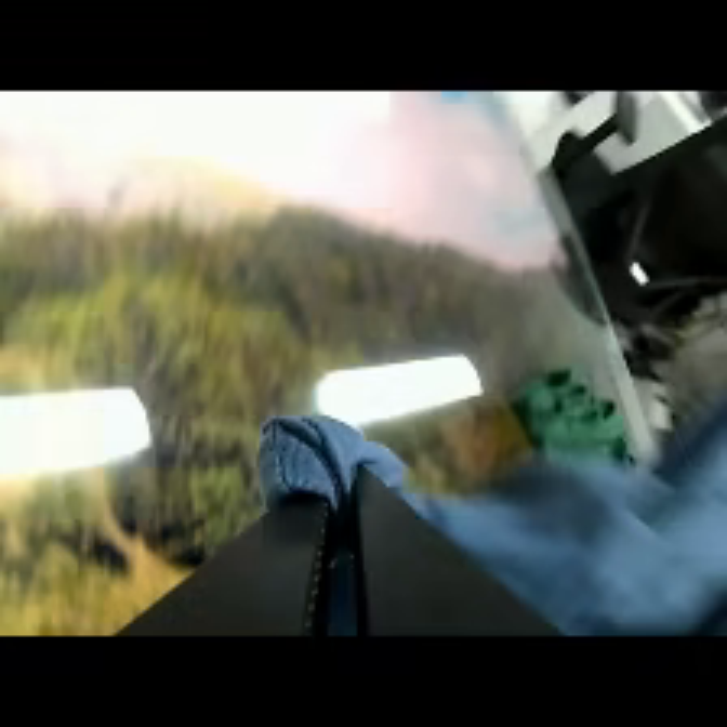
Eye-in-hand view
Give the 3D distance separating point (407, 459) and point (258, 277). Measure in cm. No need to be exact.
25
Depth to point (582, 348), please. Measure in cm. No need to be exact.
117
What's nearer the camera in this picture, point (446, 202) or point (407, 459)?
point (407, 459)
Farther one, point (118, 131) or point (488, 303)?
point (488, 303)
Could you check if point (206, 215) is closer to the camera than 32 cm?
Nope
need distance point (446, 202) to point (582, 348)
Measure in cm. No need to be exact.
31
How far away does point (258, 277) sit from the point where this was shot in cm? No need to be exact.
77
